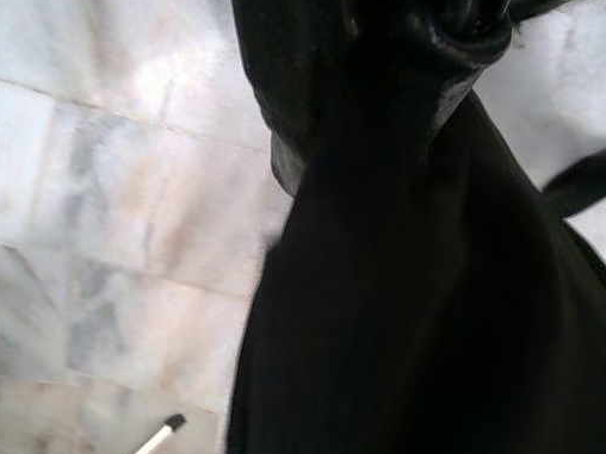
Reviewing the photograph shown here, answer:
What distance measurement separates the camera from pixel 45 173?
0.737 meters

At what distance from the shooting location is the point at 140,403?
0.915 metres

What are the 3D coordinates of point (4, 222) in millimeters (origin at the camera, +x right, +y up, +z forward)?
(-454, 8, 750)

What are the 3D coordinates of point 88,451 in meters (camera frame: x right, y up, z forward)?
(-0.394, -0.413, 0.911)

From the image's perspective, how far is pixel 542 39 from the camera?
2.246ft

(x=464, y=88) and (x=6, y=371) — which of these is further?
(x=6, y=371)

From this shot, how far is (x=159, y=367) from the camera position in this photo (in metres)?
0.794

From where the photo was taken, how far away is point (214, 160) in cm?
73.7

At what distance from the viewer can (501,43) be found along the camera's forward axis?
6.5 centimetres

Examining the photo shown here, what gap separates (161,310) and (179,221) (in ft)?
0.539

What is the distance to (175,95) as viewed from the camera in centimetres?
74.4

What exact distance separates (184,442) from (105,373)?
0.217 m

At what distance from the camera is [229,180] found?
0.736 meters

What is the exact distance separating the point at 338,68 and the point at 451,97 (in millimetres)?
16

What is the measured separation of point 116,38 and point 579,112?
0.711 metres

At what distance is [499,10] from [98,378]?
0.894 metres

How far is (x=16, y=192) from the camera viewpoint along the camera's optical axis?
741 millimetres

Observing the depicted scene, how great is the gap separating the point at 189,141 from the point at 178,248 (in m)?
0.163

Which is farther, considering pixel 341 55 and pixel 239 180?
pixel 239 180

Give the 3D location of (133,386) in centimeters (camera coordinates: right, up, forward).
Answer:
(-27.8, -26.1, 80.6)
